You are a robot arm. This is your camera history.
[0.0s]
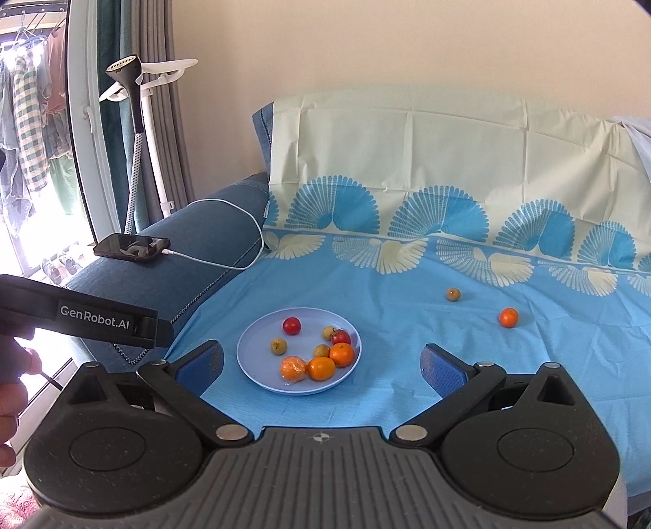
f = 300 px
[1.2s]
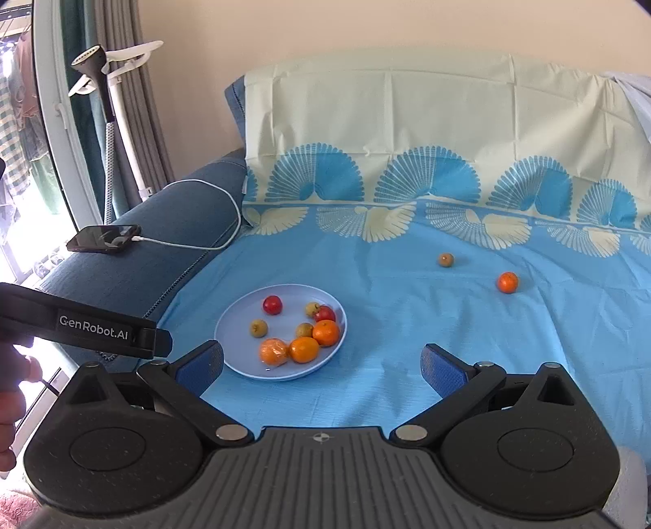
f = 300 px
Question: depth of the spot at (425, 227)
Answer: around 642 mm

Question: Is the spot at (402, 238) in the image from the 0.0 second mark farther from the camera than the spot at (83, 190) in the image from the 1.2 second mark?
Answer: no

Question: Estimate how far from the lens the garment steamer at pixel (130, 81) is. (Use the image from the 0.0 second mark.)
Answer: around 632 mm

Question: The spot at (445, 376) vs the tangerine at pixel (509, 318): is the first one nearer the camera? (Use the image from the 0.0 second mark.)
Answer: yes

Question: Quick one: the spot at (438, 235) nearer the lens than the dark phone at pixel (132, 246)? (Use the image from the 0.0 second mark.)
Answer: no

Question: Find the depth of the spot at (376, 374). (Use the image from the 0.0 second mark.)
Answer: around 429 mm

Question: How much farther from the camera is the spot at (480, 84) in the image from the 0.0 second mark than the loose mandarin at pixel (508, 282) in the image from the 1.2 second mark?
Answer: 198 mm

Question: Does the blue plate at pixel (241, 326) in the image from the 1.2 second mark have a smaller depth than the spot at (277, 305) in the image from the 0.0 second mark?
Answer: yes

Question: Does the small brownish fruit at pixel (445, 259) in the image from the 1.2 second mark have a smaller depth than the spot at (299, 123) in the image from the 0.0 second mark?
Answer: yes

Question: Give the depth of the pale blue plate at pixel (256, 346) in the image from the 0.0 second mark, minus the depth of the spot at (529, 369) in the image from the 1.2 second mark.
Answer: 160 mm

